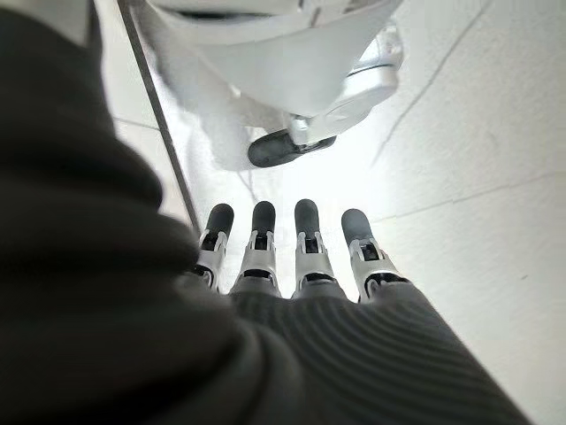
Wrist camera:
1. Say whether pixel (471, 84) is located less than 1.1 m from the camera that shot this. Return a boolean.
true
2. Which one is farther, camera-wise: pixel (524, 257) or pixel (128, 103)?
pixel (524, 257)
3. Pixel (148, 143) or pixel (547, 346): which one is farther away from the camera?
pixel (547, 346)
4. How far from pixel (547, 346) is pixel (228, 98)?
0.846 m
